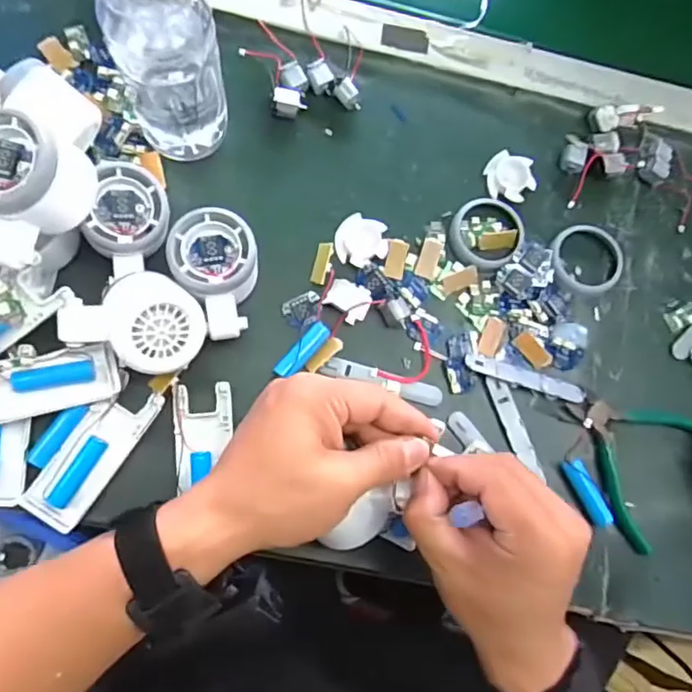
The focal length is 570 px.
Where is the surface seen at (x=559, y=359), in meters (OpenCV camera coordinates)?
(0.164, 0.011, 0.441)

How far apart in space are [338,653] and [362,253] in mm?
327

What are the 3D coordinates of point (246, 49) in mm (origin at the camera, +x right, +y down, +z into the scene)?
(-79, -236, 455)

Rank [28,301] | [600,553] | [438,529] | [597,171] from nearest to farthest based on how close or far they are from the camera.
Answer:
[438,529], [28,301], [600,553], [597,171]

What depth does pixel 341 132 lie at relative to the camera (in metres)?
0.464

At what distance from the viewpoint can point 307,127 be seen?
46.1 centimetres

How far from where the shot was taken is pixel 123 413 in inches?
15.38

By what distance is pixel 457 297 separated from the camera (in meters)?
0.448

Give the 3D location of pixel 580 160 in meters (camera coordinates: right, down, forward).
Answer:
(0.190, -0.150, 0.463)

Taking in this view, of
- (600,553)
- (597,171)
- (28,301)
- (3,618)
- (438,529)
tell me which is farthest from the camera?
(597,171)

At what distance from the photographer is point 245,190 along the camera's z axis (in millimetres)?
452

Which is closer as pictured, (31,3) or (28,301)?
(28,301)

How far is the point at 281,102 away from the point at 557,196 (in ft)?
0.770

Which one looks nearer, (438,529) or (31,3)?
(438,529)

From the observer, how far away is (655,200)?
480 millimetres

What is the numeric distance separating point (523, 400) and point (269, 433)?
0.223 m

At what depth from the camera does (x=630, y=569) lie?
16.53 inches

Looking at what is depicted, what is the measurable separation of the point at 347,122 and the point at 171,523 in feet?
1.101

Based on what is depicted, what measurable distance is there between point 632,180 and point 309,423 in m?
0.355

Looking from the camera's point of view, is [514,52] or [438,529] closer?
[438,529]

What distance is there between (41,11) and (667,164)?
1.704 feet

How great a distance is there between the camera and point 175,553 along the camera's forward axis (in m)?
0.281

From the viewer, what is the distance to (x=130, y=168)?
37.9 centimetres
